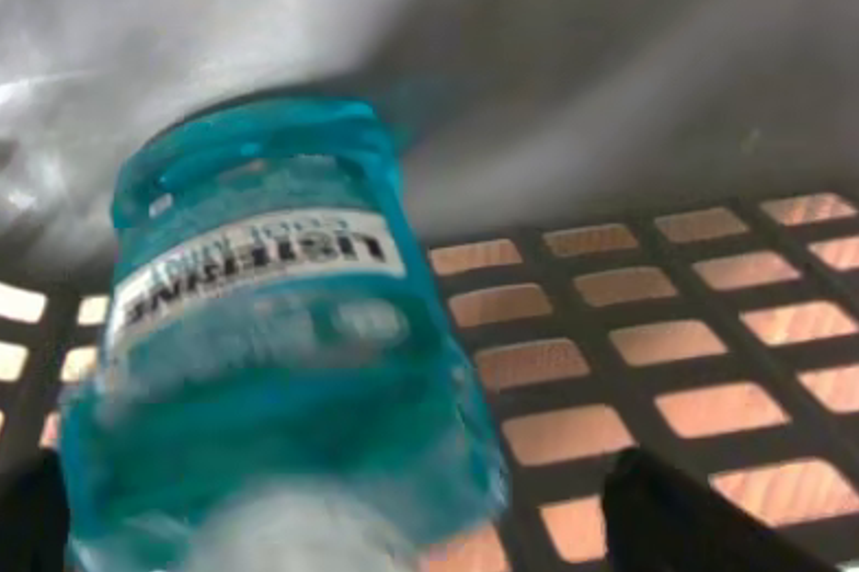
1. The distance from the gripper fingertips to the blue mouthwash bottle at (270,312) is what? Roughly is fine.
That's about 3cm.
